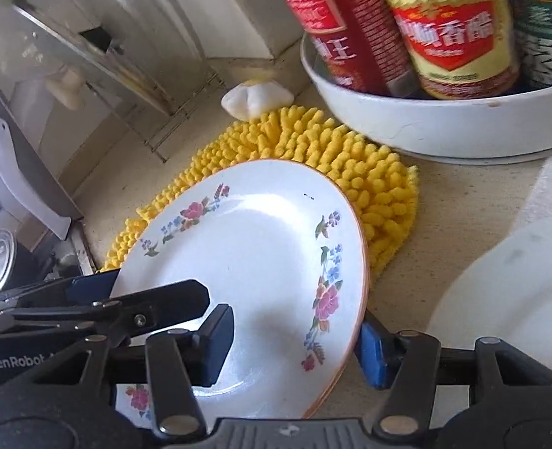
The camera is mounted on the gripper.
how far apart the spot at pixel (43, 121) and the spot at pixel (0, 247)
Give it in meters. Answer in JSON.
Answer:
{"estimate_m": 0.208}
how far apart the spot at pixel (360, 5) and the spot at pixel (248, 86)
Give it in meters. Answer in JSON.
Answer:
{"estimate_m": 0.171}
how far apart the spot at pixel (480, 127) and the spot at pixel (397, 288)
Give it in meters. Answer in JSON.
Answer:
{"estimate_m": 0.099}
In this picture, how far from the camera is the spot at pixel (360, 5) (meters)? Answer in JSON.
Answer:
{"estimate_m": 0.169}
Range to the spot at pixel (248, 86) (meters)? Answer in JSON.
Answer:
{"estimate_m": 0.325}
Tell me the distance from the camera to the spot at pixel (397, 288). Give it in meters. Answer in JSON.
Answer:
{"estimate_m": 0.194}
